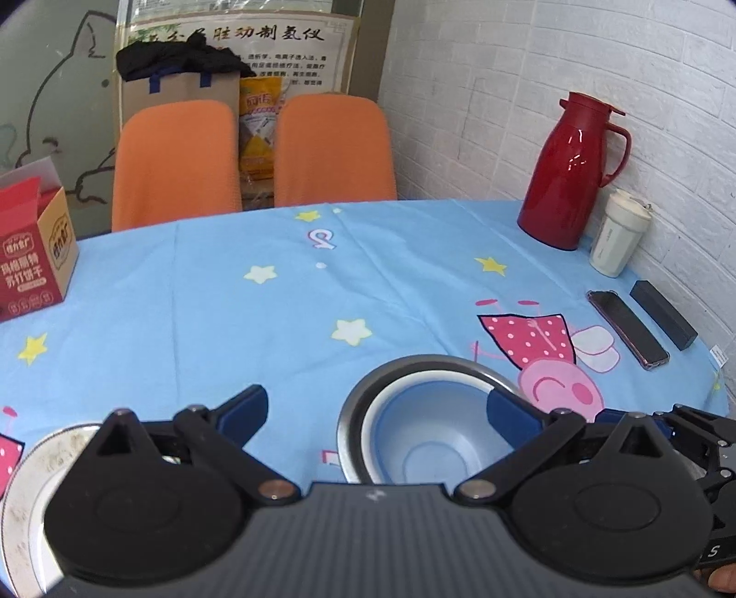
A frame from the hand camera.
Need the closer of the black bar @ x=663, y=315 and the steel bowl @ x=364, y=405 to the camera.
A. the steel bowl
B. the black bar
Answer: A. the steel bowl
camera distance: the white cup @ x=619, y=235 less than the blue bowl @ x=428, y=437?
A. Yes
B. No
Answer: B. No
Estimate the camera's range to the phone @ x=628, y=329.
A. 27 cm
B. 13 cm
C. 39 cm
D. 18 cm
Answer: C. 39 cm
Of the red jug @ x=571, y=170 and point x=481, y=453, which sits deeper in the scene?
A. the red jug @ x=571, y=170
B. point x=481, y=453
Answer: A. the red jug @ x=571, y=170
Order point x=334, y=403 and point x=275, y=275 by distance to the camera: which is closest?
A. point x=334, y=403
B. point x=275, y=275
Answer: A. point x=334, y=403
